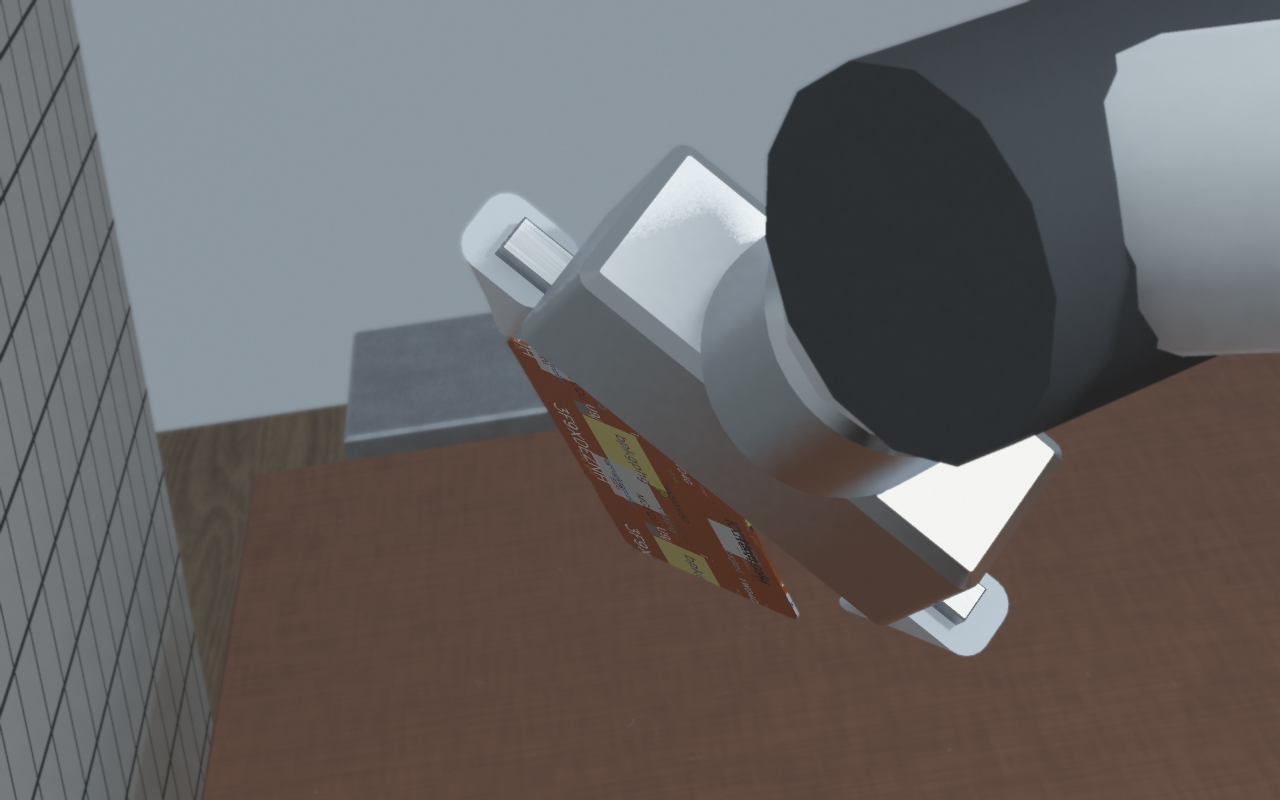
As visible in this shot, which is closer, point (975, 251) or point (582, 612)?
point (975, 251)

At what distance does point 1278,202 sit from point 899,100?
0.203 ft

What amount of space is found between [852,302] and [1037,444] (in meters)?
0.135

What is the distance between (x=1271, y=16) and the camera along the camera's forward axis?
0.539 m

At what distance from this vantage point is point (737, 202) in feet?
2.156

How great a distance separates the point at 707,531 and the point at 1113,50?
0.889 feet

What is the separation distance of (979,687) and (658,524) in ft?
1.757

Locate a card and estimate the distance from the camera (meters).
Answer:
(655, 493), 0.774 meters

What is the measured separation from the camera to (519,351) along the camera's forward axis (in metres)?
0.753

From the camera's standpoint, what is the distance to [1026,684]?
1.300m

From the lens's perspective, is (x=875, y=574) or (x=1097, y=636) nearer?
(x=875, y=574)

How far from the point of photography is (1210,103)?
50.1 cm

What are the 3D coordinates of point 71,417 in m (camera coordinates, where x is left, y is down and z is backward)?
(0.243, 0.007, -1.419)

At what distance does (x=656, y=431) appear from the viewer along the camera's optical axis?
687mm

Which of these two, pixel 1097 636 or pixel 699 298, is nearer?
pixel 699 298

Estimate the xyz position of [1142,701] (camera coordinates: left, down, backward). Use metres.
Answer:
(-0.192, 0.115, -1.270)

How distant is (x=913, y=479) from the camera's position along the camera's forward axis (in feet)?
2.148

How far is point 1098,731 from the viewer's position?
4.103 ft
